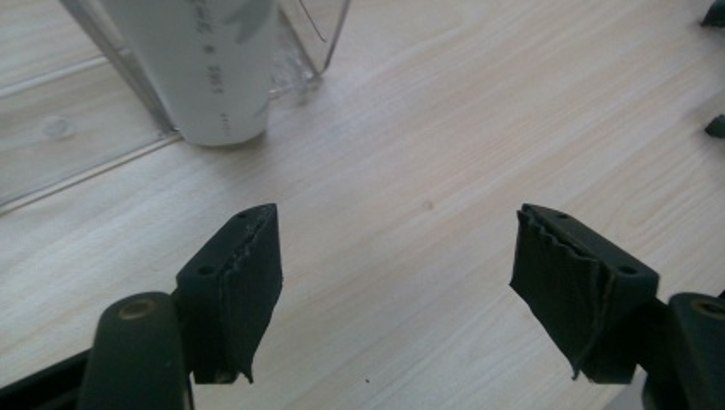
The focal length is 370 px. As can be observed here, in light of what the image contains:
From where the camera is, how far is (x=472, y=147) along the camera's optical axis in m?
0.209

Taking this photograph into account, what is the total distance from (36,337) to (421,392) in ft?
0.553

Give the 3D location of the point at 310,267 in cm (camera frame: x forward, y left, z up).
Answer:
(17.9, 2.5, -3.0)

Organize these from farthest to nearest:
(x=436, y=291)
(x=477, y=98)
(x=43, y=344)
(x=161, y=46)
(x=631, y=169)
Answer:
(x=631, y=169) → (x=477, y=98) → (x=436, y=291) → (x=43, y=344) → (x=161, y=46)

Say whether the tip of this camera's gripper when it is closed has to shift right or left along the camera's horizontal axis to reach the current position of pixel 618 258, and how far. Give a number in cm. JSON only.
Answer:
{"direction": "right", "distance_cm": 4.0}

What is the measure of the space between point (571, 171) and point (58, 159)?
0.265m

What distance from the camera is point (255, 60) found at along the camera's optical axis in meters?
0.108

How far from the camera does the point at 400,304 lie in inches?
7.40

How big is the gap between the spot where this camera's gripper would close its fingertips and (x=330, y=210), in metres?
0.076

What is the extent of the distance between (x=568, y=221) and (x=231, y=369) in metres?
0.080

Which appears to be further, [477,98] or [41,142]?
[477,98]

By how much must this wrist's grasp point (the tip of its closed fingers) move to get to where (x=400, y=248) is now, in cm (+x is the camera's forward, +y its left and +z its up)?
(7.8, -1.0, -1.5)

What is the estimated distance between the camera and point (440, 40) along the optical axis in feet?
0.697

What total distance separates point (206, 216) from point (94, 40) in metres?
0.093

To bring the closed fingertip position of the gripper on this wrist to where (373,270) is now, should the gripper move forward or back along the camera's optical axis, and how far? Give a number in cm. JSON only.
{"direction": "forward", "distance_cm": 7.3}

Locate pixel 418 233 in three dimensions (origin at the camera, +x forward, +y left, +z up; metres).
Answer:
(0.195, -0.029, -0.015)

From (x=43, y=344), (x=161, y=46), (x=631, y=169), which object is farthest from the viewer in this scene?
(x=631, y=169)

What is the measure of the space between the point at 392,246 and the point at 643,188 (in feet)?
0.577

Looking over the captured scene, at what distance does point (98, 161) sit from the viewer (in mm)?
160

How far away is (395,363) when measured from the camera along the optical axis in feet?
0.602

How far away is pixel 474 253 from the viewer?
7.93 inches

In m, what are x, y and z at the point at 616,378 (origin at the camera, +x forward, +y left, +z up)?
(0.072, -0.049, -0.034)

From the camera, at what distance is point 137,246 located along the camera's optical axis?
0.525 ft

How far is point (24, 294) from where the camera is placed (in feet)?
0.483

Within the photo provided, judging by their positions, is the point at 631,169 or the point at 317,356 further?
the point at 631,169

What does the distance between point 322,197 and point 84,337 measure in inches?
4.56

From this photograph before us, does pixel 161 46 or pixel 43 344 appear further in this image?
pixel 43 344
